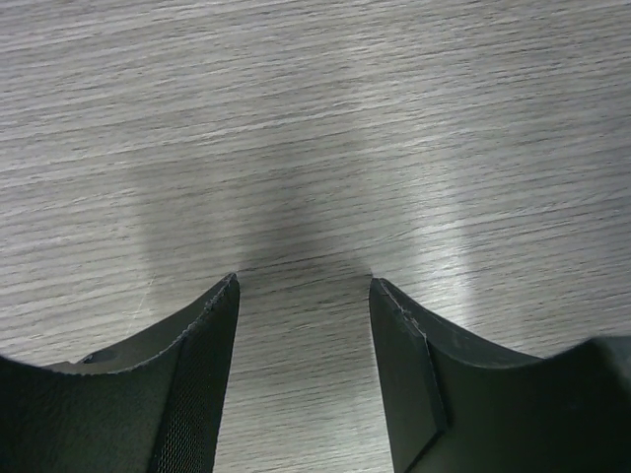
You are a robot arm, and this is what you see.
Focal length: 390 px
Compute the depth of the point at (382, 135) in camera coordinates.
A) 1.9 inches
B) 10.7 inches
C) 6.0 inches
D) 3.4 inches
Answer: C
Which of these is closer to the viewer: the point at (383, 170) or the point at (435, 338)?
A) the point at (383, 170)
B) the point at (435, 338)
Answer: B
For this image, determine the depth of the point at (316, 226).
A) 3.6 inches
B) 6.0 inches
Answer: B
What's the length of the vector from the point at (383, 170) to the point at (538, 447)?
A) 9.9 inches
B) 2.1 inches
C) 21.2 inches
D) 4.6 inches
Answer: D
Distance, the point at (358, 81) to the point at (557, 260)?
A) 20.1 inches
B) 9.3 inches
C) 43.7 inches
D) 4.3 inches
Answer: D
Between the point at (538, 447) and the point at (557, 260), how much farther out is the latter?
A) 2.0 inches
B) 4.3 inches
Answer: B
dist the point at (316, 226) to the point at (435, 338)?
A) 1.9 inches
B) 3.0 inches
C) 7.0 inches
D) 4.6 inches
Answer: B
